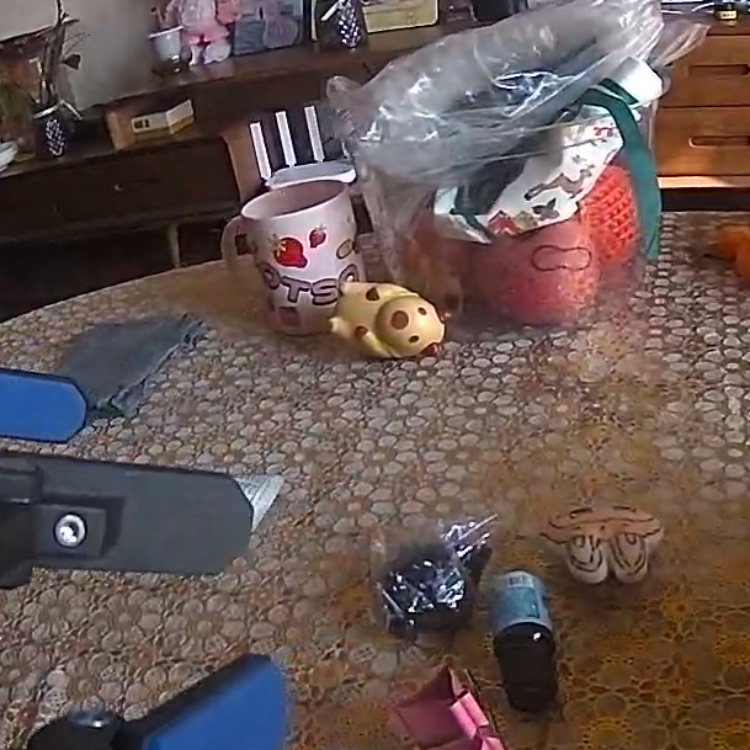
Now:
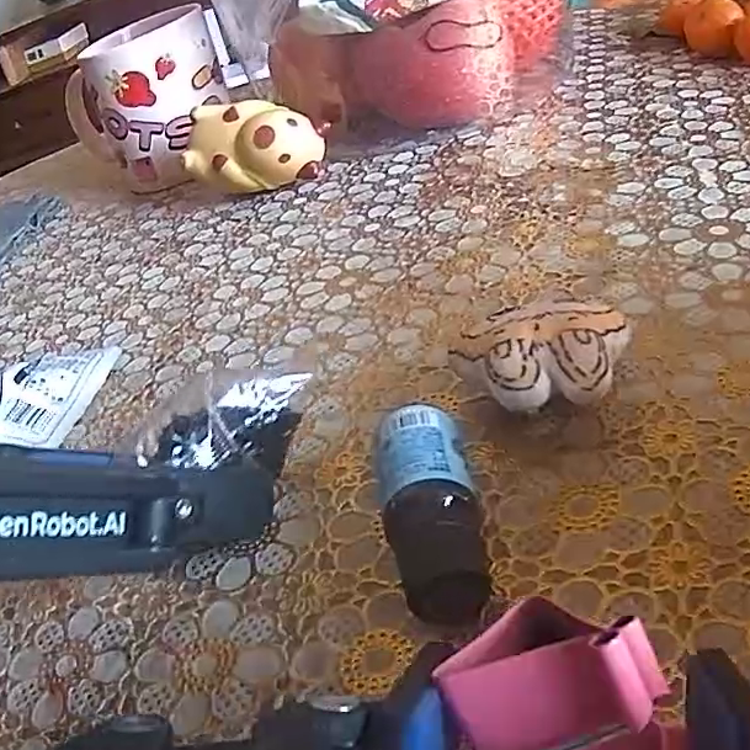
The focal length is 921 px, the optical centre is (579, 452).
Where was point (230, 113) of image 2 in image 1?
[372, 293]
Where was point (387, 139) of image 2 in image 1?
[492, 328]
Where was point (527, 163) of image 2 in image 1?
[601, 371]
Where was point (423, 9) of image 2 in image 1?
[532, 230]
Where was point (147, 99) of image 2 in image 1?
[299, 261]
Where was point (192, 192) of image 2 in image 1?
[329, 344]
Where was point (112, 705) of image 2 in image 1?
[297, 738]
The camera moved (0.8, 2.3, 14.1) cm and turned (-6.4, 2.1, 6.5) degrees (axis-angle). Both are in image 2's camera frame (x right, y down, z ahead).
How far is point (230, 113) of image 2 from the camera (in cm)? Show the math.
Match in image 1: (372, 293)
Lens distortion: too large to triangulate
Depth ≈ 42.6 cm
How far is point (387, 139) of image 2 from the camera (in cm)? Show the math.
Match in image 1: (492, 328)
Lens distortion: too large to triangulate
Depth ≈ 46.6 cm
